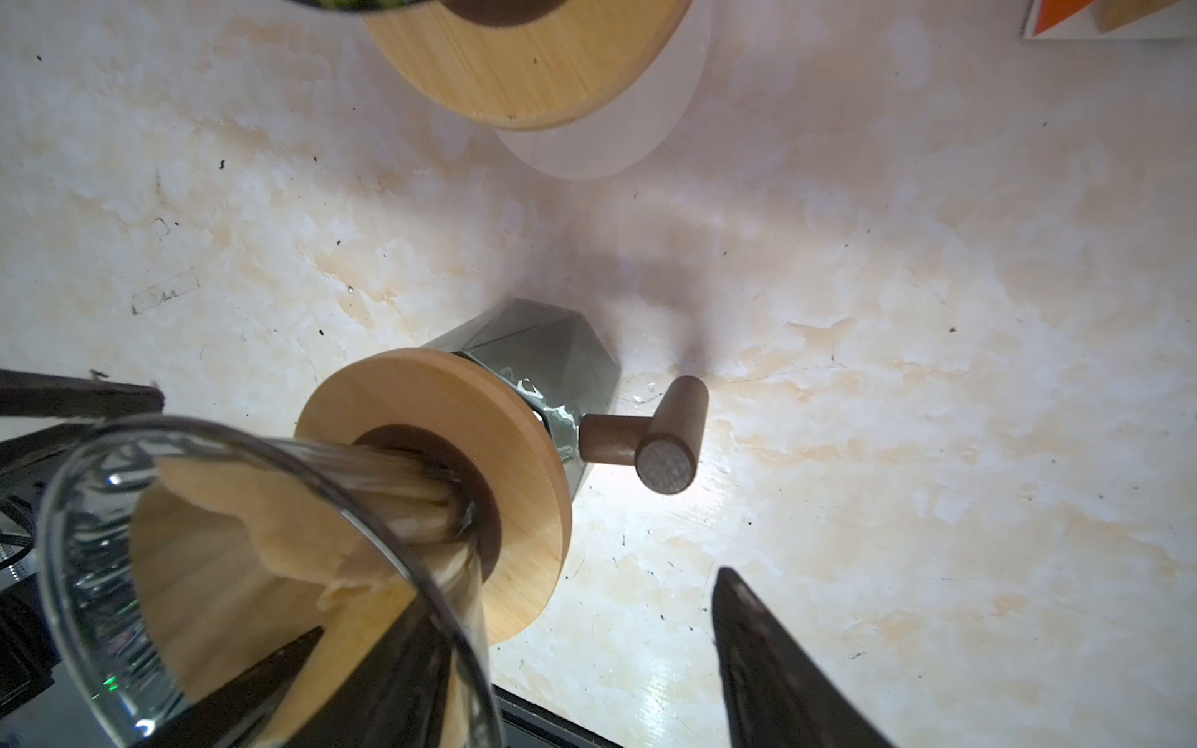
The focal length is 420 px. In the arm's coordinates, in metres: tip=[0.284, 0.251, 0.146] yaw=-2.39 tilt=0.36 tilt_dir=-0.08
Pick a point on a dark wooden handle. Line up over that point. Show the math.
Dark wooden handle: at (661, 446)
Spot straight below the gripper: (640, 403)
Error right in the picture ≈ 0.016 m
Error up in the picture ≈ 0.017 m, after correcting for the viewing angle (in raw pixels, the point is below the landing spot)
Picture right, in the arm's axes = (cos(yaw), sin(yaw)) = (cos(-2.39), sin(-2.39)) = (-0.731, -0.683)
Picture up, in the arm's axes = (-sin(yaw), cos(yaw)) = (0.683, -0.731)
Move = error right × picture right + error up × picture up = 0.016 × (-0.731, -0.683) + 0.017 × (0.683, -0.731) = (0.000, -0.023) m
New position = tip + move = (0.284, 0.251) + (0.000, -0.023) = (0.284, 0.228) m
Length of the move = √(0.000² + (-0.023)²) = 0.023 m
Already lined up (within 0.02 m)? 0.023 ≥ 0.02, so no
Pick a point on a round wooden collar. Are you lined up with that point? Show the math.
Round wooden collar: at (446, 401)
Spot straight below the gripper: (640, 403)
Error right in the picture ≈ -0.047 m
Error up in the picture ≈ 0.030 m
Picture right, in the arm's axes = (cos(yaw), sin(yaw)) = (cos(-2.39), sin(-2.39)) = (-0.731, -0.683)
Picture up, in the arm's axes = (-sin(yaw), cos(yaw)) = (0.683, -0.731)
Move = error right × picture right + error up × picture up = -0.047 × (-0.731, -0.683) + 0.030 × (0.683, -0.731) = (0.055, 0.010) m
New position = tip + move = (0.284, 0.251) + (0.055, 0.010) = (0.339, 0.261) m
Length of the move = √(0.055² + 0.010²) = 0.056 m
Lined up (within 0.02 m)? 0.056 ≥ 0.02, so no
